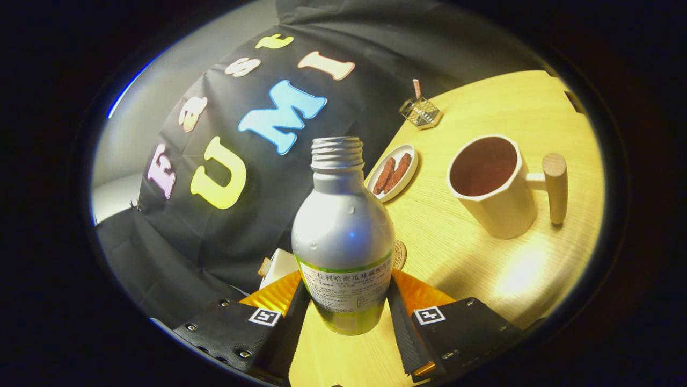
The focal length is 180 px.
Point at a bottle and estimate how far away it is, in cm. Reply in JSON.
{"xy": [343, 242], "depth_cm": 8.2}
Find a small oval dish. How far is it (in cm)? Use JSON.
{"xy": [393, 172], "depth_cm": 49.6}
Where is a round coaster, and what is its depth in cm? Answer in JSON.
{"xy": [400, 253], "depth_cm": 29.6}
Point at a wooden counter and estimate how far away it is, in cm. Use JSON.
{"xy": [483, 258], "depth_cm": 16.4}
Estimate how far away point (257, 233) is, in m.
0.691
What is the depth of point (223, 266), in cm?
67.6
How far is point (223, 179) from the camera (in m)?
0.627
